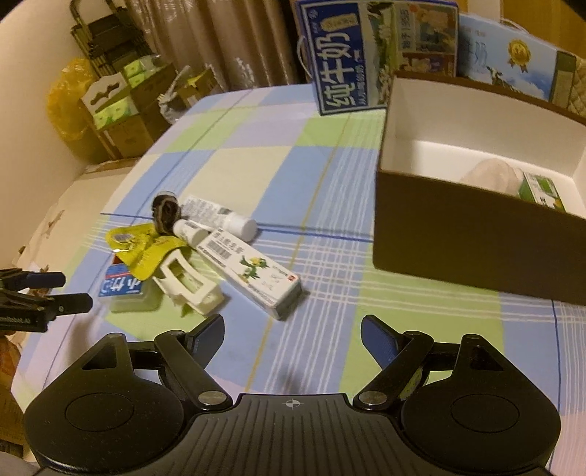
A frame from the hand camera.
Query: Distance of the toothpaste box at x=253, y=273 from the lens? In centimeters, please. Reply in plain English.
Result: Its depth is about 25.7 cm.
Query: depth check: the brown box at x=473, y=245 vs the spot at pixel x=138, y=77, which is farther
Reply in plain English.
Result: My answer is the spot at pixel x=138, y=77.
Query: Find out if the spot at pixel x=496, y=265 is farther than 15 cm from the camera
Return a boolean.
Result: true
